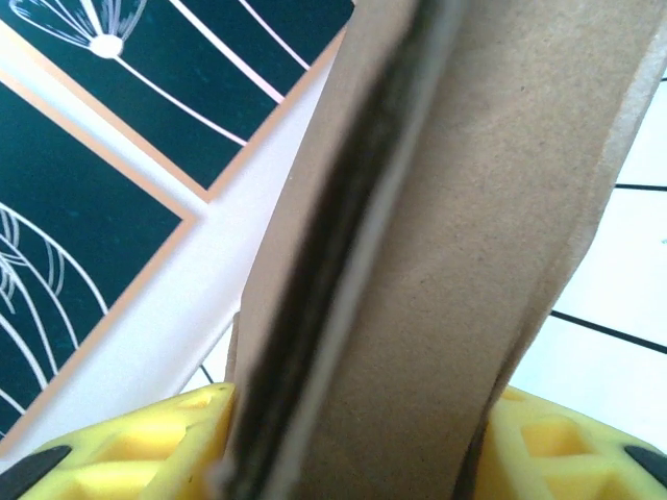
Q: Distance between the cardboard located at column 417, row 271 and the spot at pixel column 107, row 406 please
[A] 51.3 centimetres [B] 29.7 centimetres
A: A
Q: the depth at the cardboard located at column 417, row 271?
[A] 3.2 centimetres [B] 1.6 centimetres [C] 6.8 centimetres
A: C
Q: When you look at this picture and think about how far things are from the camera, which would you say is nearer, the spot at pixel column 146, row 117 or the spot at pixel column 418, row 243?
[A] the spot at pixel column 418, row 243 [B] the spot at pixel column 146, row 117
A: A
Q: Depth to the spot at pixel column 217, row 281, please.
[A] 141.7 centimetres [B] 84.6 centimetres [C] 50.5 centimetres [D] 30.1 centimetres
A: C
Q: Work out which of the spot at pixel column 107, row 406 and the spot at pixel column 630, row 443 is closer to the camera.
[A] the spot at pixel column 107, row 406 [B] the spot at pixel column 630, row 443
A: B
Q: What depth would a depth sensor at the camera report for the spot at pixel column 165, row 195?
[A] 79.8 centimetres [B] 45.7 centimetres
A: B
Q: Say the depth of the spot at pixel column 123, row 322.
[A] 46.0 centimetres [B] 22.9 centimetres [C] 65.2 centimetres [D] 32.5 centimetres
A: A
